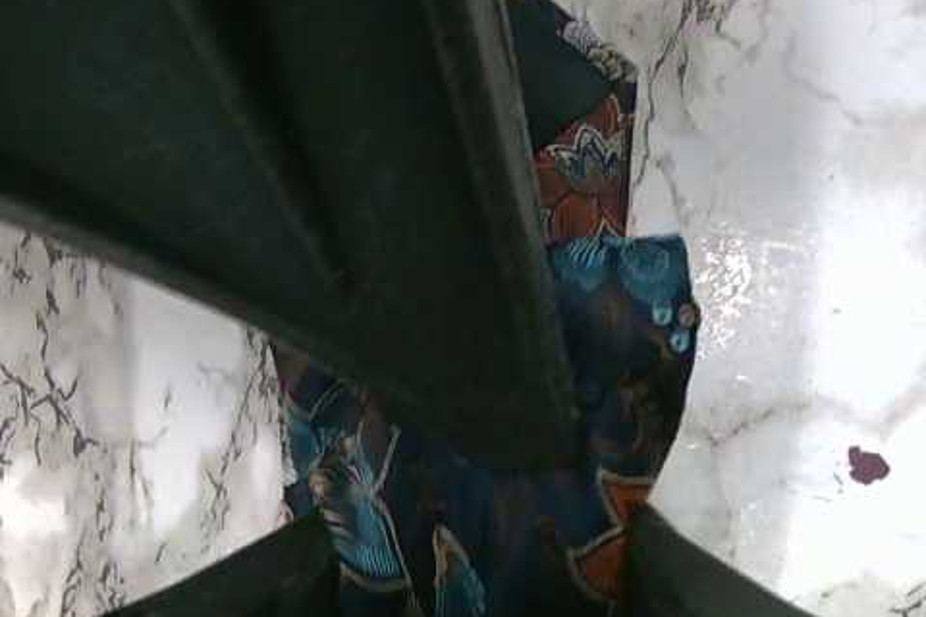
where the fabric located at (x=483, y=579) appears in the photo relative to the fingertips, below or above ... below
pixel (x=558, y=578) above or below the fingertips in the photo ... below
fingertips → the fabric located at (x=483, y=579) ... 4.8 cm
